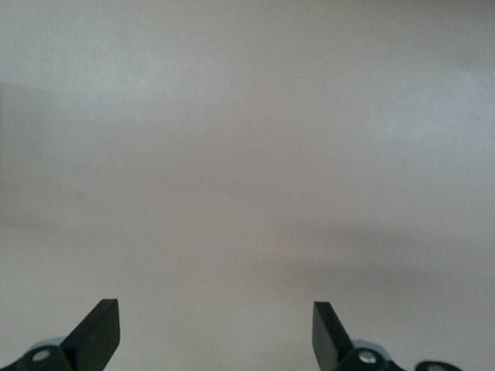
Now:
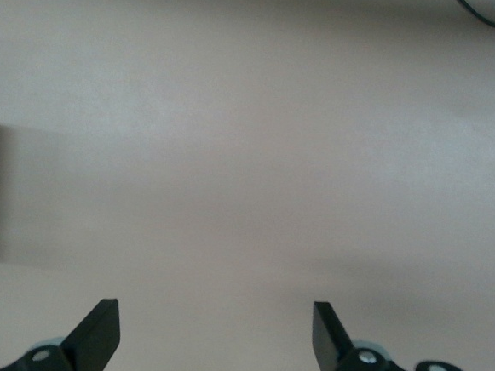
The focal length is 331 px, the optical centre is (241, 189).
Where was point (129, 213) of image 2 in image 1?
[121, 173]
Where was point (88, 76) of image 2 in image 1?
[71, 27]
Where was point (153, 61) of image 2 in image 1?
[141, 10]
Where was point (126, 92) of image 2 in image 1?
[113, 44]
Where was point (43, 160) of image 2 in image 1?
[28, 119]
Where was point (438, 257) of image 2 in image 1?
[435, 216]
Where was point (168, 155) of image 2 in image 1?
[159, 112]
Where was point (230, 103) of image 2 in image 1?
[224, 56]
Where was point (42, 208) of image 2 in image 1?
[31, 170]
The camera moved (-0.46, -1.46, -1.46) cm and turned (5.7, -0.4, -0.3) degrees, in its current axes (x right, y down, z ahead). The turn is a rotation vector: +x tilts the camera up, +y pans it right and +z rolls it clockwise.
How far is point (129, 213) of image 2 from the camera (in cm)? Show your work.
Same point in image 1: (121, 173)
Lens distortion: small
With the camera's turn undone = (121, 173) rotated by (-5.7, 0.4, 0.3) degrees = (124, 205)
Parallax in y = 205 - 213 = -8 px, too small to triangulate
Depth by eye ≈ 59.6 cm
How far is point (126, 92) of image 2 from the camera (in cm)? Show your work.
Same point in image 1: (113, 44)
Lens distortion: small
With the camera's turn undone = (113, 44) rotated by (-5.7, 0.4, 0.3) degrees = (121, 81)
Parallax in y = 81 - 92 = -11 px
Pixels from centre = 81 - 189 = -108 px
Depth = (focal length * move down - pixels from centre * move ahead) / parallax = (331 * (-1.46) - (-108) * (-1.46)) / (-11) = (-483.26 - 157.68) / (-11) = -640.94 / (-11) = 58.3 cm
